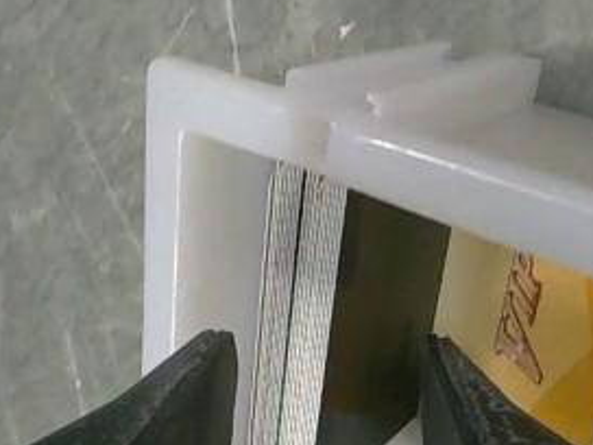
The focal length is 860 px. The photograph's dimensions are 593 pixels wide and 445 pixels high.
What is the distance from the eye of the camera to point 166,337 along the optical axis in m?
0.161

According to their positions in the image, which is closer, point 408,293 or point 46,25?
point 408,293

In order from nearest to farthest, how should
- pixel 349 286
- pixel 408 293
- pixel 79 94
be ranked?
pixel 349 286 < pixel 408 293 < pixel 79 94

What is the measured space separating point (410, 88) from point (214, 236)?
0.044m

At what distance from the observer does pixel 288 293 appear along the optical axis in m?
0.159

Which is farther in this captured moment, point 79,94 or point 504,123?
point 79,94

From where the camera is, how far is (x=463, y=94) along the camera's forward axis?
15.4cm

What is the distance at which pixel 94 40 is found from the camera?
0.885 ft

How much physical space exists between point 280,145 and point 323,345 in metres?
0.044

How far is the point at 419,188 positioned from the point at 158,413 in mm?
46

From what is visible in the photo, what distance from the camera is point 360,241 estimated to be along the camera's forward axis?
0.155 meters

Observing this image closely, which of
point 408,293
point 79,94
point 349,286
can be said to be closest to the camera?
point 349,286

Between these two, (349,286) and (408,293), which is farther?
(408,293)

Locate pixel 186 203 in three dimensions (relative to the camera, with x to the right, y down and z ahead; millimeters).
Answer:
(-19, -3, 151)

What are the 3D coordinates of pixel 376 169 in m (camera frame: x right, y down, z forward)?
(0.012, -0.008, 0.123)

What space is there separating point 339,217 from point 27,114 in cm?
18.6

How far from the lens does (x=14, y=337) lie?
0.347m

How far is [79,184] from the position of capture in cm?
29.4

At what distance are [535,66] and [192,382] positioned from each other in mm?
108

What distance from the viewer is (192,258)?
0.155 m

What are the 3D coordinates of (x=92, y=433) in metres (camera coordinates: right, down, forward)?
(-0.023, 0.024, 0.097)

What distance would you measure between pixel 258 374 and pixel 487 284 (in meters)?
0.052

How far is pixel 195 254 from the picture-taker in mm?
155
